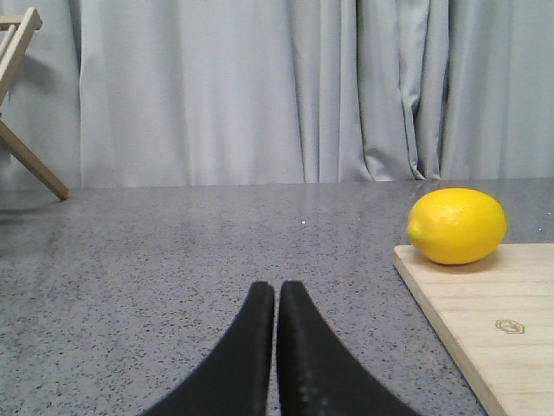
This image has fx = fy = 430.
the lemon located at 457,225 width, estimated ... 7.9 centimeters
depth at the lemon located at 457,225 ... 34.3 centimeters
